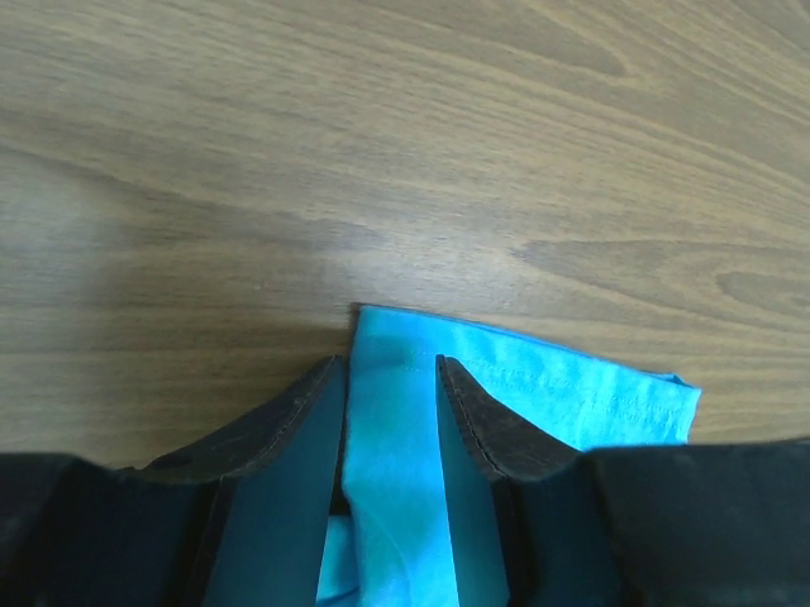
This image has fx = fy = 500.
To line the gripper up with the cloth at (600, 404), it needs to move 8.4 centimetres to the right.
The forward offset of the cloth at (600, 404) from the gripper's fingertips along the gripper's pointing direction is 1.5 centimetres.
